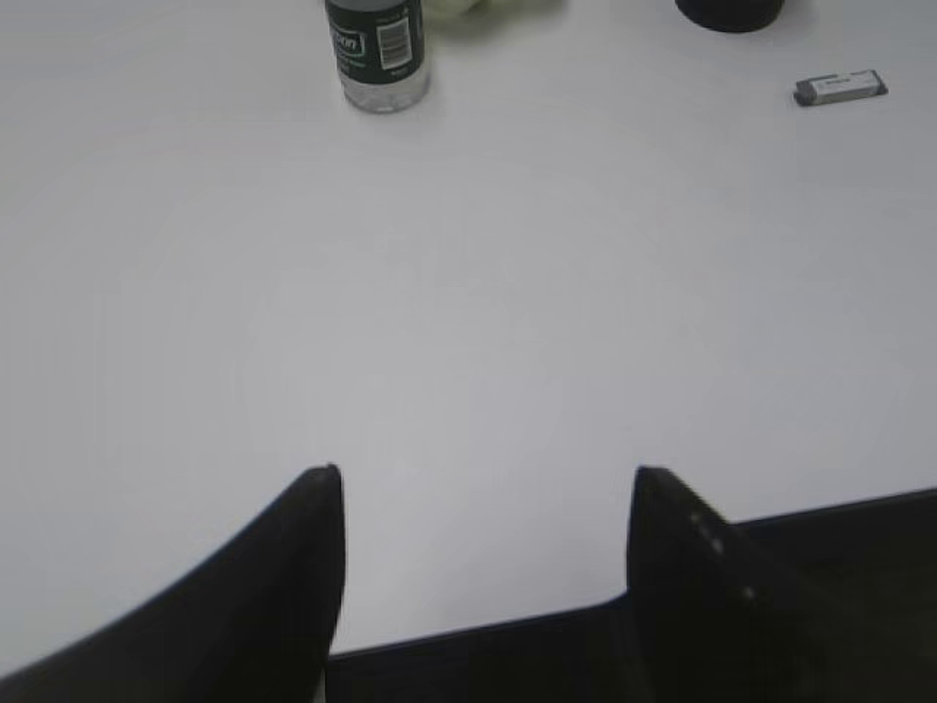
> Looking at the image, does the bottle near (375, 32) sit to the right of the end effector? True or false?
false
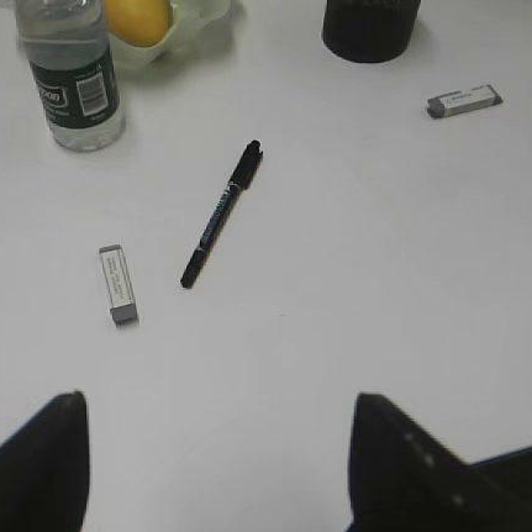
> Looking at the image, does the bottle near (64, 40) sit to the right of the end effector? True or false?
false
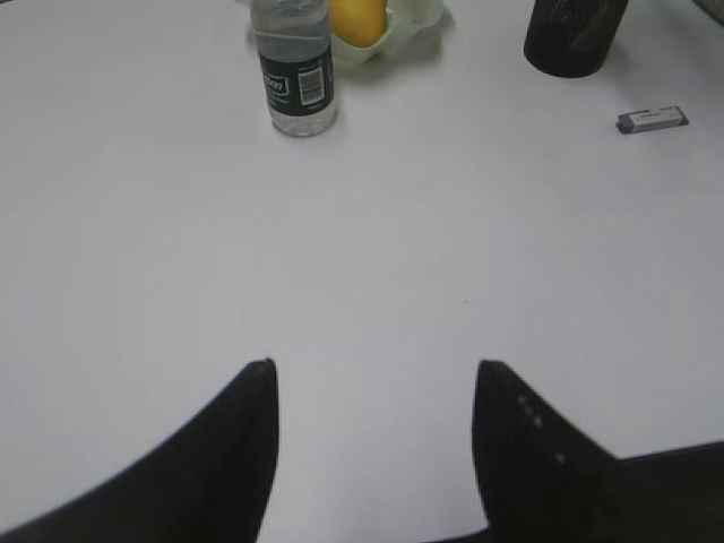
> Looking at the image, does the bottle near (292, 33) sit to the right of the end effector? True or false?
false
